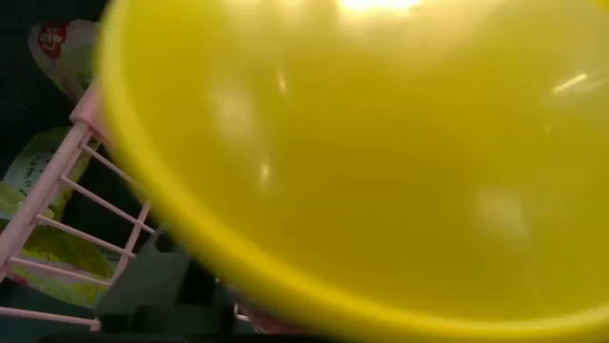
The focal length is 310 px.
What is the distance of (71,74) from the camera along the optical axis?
28.6cm

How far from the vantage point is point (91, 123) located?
0.167 m

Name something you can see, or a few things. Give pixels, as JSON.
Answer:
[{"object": "yellow lid", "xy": [382, 151]}]

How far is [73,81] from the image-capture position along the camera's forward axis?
0.290m

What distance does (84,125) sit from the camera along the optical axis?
0.545 feet

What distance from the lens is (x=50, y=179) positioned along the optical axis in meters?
0.149

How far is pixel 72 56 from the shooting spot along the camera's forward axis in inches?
10.84

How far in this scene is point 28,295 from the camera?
35.8 centimetres
